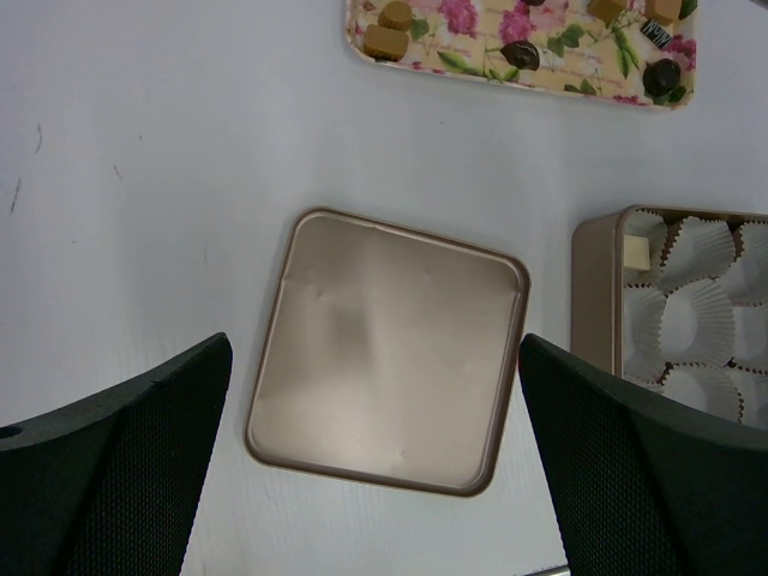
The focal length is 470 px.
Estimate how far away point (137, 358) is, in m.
0.32
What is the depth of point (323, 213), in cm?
34.5
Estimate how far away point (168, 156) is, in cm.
32.8
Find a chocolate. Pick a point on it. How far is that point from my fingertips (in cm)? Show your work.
Where the fingertips would meet: pixel (374, 348), depth ≈ 14.9 cm
Chocolate: pixel (521, 53), depth ≈ 37.2 cm
Forward = object depth - fingertip depth = 37.2 - 14.9 = 22.3 cm
Right of the fingertips ≈ 11.2 cm
Down from the fingertips ≈ -20.7 cm
Straight-line distance = √(forward² + right² + down²) = √(22.3² + 11.2² + (-20.7)²) = 32.4 cm
